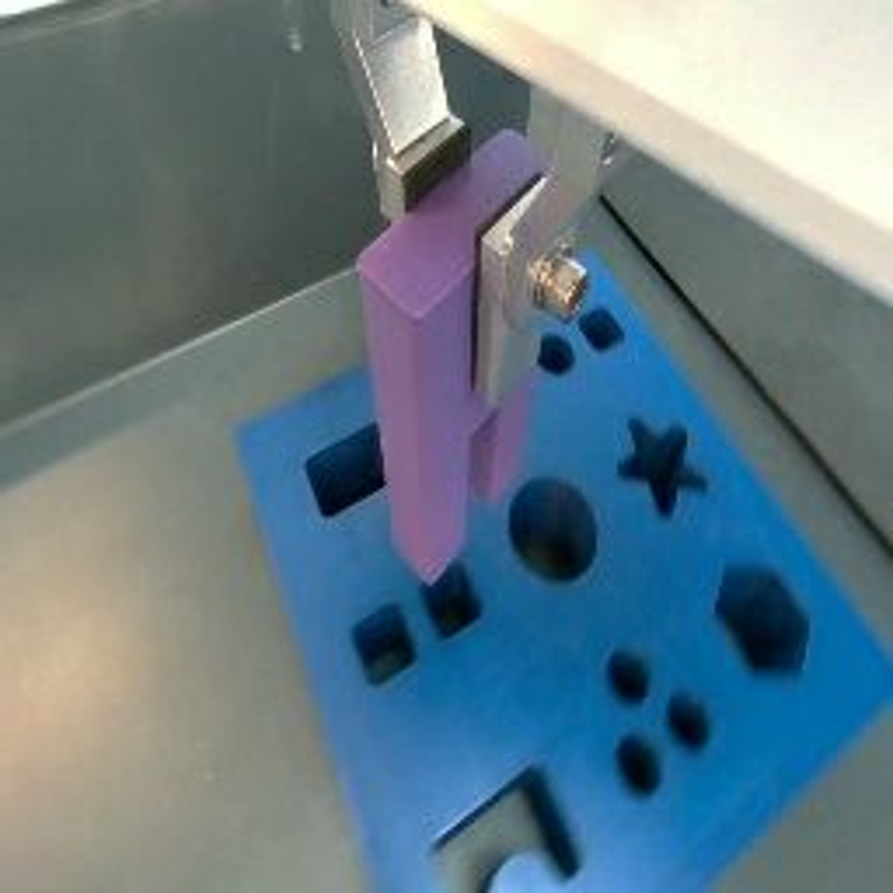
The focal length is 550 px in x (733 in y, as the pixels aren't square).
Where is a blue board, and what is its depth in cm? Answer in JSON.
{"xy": [636, 647], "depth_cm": 23.5}
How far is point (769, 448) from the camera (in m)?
0.343
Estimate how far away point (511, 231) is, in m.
0.116
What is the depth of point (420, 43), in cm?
12.1
